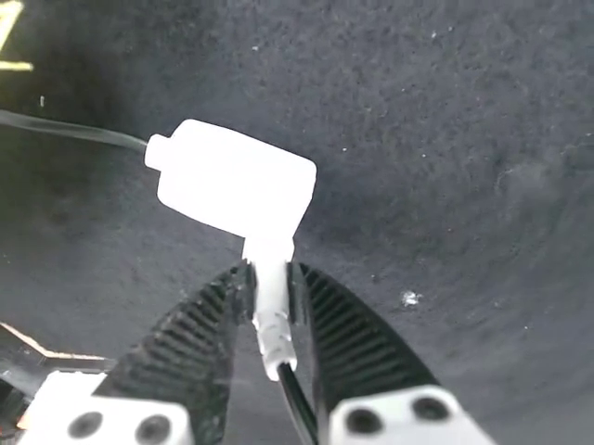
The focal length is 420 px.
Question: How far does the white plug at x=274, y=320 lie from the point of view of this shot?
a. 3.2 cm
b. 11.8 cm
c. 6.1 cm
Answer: b

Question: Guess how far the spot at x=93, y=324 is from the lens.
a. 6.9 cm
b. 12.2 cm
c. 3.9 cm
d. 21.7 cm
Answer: d

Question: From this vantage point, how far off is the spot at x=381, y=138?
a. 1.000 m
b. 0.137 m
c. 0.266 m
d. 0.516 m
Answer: b

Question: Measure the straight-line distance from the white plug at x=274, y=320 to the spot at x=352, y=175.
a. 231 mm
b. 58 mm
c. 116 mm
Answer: b

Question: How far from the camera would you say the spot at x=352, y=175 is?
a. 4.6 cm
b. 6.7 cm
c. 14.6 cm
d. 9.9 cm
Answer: c

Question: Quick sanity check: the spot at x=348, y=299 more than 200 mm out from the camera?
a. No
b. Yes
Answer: a

